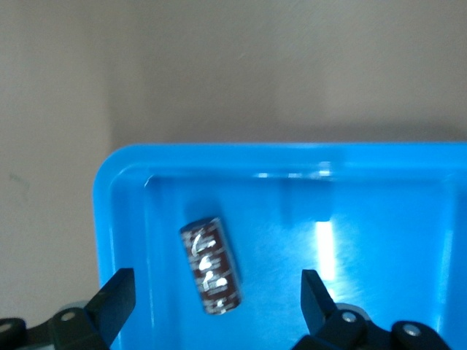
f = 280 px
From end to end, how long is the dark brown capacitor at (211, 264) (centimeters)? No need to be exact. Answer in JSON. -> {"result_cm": 7}
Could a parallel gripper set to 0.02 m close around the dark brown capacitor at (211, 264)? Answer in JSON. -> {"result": false}
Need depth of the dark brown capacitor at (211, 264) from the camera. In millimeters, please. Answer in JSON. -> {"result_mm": 196}
